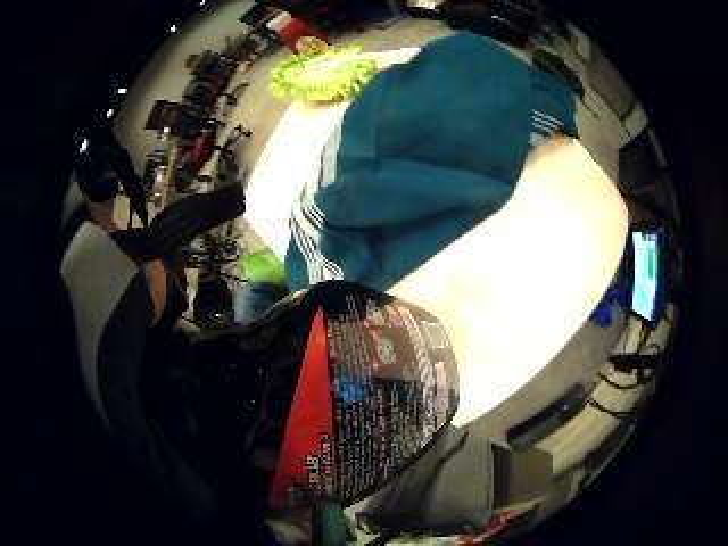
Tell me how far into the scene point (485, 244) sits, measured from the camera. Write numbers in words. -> one hundred sixty-three millimetres
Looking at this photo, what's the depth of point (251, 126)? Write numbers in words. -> one thousand two hundred fifty-six millimetres
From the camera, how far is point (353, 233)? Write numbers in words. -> one hundred seventy-eight millimetres
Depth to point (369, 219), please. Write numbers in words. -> one hundred sixty-three millimetres
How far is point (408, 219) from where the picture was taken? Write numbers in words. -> one hundred sixty-one millimetres
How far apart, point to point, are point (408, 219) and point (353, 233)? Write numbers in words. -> fifty-eight millimetres
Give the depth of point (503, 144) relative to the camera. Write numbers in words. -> one hundred twelve millimetres
